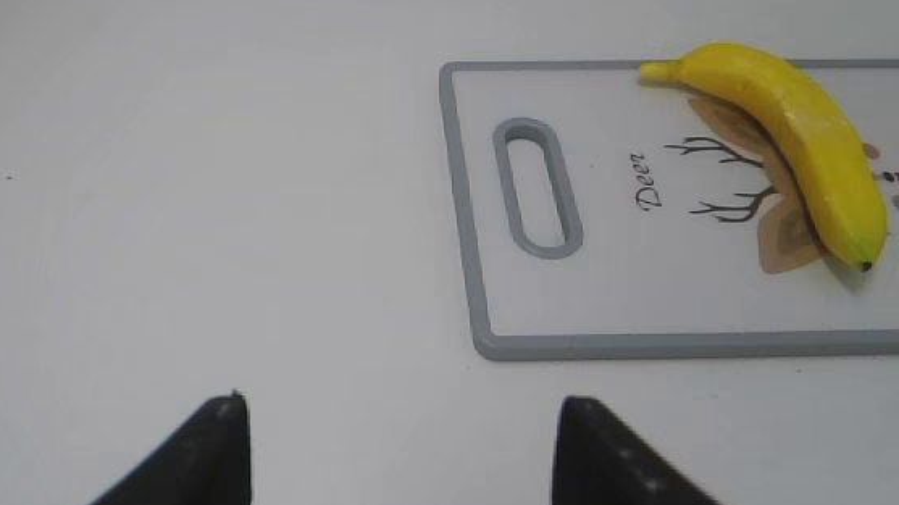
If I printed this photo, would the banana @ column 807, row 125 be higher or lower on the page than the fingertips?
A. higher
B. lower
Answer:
A.
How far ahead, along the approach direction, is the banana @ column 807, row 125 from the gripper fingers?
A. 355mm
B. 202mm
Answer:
A.
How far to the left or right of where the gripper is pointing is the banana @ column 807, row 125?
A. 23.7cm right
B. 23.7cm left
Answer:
A.
